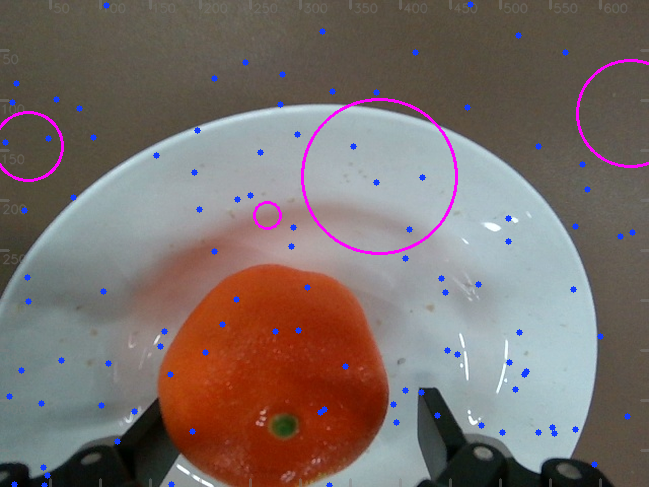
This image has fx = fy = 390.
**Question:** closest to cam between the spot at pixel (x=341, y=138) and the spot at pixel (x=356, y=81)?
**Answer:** That's the spot at pixel (x=341, y=138).

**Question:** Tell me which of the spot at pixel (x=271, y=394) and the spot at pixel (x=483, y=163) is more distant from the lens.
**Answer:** That would be the spot at pixel (x=483, y=163).

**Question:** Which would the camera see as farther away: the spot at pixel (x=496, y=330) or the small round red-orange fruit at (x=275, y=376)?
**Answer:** The spot at pixel (x=496, y=330) lies farther out.

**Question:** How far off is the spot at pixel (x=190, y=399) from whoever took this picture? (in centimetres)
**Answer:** The spot at pixel (x=190, y=399) sits about 11.2cm away.

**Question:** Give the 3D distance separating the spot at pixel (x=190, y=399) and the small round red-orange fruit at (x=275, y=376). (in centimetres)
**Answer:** The distance is about 2.6cm.

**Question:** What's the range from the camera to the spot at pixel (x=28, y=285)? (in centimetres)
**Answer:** 12.5cm, roughly.

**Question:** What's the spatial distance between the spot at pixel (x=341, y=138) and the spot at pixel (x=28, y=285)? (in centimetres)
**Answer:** Roughly 11.1cm.

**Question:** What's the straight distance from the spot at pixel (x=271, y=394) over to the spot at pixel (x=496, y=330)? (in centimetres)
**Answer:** Best guess: 10.4cm.

